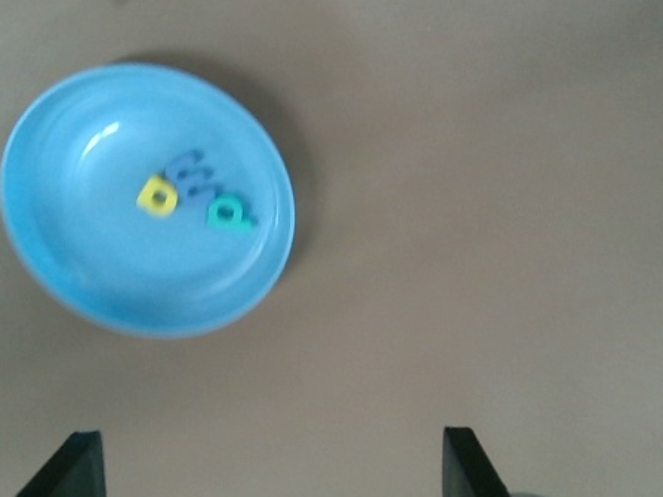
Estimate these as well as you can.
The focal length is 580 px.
distance from camera to the blue plate at [56, 277]: 408 millimeters
the spot at pixel [381, 281]/the spot at pixel [27, 166] closer to camera: the spot at pixel [27, 166]
the spot at pixel [483, 309] camera distance: 457 millimeters
the spot at pixel [199, 82] distance to camera: 343 millimeters
the spot at pixel [574, 272] range from camera: 444 millimeters
true distance the spot at pixel [483, 309] to the blue plate at [56, 277]: 322 millimeters
